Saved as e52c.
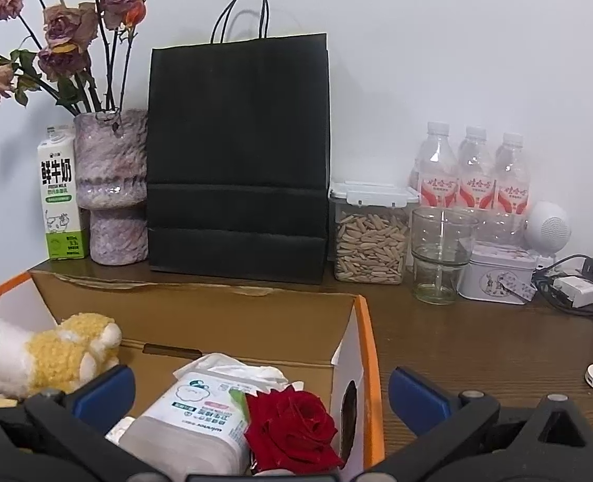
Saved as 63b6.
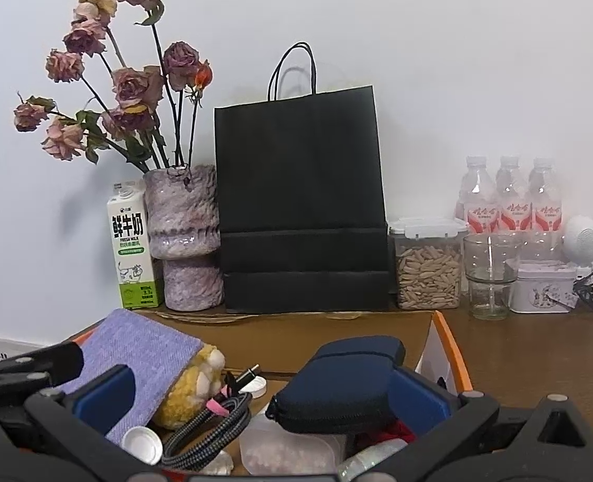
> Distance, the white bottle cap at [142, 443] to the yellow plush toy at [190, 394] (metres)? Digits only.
0.06
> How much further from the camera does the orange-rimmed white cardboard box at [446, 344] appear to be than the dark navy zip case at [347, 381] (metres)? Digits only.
0.06
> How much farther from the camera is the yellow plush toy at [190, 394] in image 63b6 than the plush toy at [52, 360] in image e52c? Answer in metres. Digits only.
0.06
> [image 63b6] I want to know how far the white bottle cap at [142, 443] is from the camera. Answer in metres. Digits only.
0.23
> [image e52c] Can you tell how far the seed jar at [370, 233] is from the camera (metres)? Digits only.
0.50
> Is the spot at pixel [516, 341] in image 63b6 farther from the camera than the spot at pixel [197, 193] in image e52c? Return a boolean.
false
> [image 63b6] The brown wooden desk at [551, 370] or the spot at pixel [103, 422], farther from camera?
brown wooden desk at [551, 370]
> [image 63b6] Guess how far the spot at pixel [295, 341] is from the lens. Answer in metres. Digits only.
0.37
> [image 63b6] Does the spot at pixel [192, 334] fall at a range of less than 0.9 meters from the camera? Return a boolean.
true
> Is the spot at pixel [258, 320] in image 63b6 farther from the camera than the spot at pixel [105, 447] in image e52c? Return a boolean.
true
